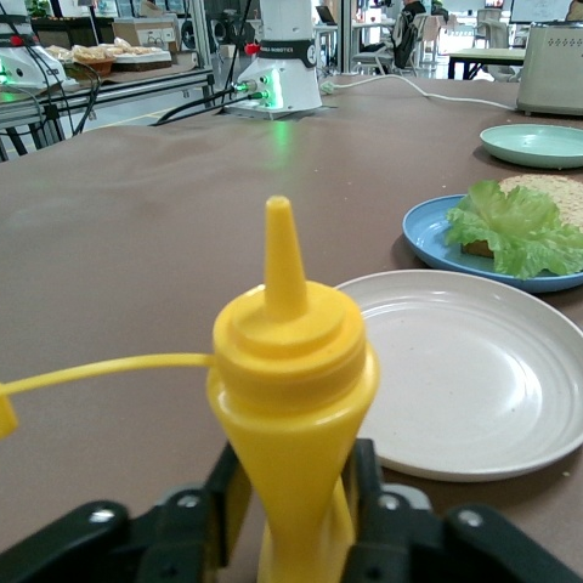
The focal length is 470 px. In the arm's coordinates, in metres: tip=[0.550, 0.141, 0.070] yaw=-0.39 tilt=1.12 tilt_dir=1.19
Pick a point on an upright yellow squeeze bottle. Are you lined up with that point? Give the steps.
Upright yellow squeeze bottle: at (293, 366)
Spot straight below the gripper: (314, 578)
Offset right in the picture ≈ 0.003 m
Offset up in the picture ≈ -0.026 m (measured in the arm's xy plane; from this camera angle, the point appears above the landing spot)
Picture right, in the arm's axes = (cos(yaw), sin(yaw)) = (cos(-0.39), sin(-0.39)) = (0.925, -0.380)
Picture up, in the arm's axes = (-sin(yaw), cos(yaw)) = (0.380, 0.925)
Move = offset right · picture right + offset up · picture up = 0.003 · (0.925, -0.380) + (-0.026) · (0.380, 0.925) = (-0.007, -0.025) m
Target = tip + move = (0.550, 0.141) + (-0.007, -0.025) = (0.543, 0.116) m
Distance to move = √((-0.007)² + (-0.025)²) = 0.026 m
Lined up (within 0.02 m)? 0.026 ≥ 0.02, so no
